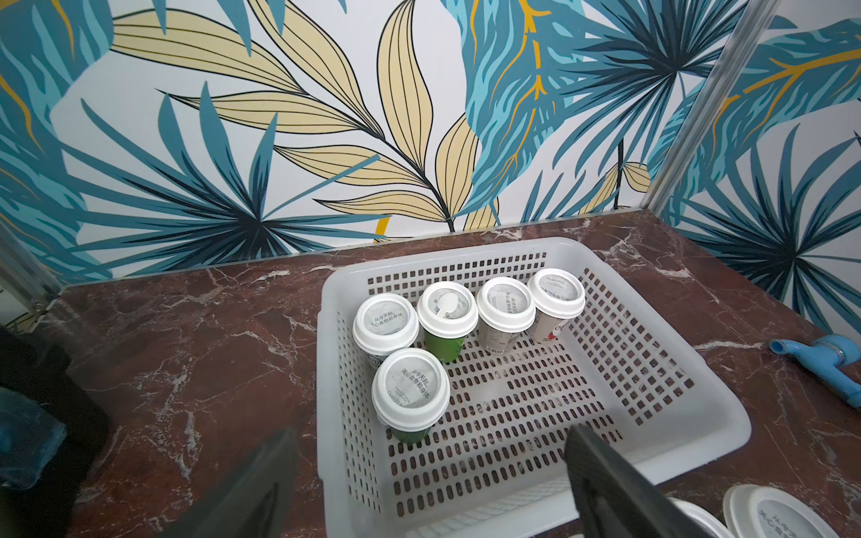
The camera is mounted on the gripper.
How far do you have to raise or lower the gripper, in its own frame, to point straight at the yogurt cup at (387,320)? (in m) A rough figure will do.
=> down by 0.11
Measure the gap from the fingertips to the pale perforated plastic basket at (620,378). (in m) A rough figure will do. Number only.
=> 0.35
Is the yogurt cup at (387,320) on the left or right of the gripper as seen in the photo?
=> left
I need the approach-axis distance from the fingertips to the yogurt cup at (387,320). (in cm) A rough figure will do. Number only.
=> 21
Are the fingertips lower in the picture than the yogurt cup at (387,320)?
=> yes
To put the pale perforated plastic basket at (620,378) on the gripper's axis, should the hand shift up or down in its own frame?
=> down
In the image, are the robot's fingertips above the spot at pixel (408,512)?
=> yes
